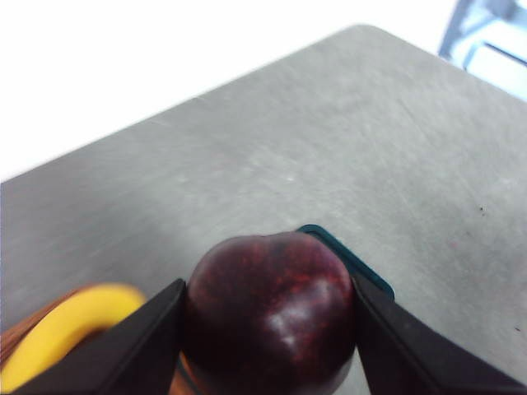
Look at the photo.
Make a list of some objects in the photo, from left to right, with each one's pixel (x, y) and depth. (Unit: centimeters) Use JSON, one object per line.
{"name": "yellow banana", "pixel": [88, 311], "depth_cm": 35.2}
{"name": "dark green plastic object", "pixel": [352, 262], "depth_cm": 51.2}

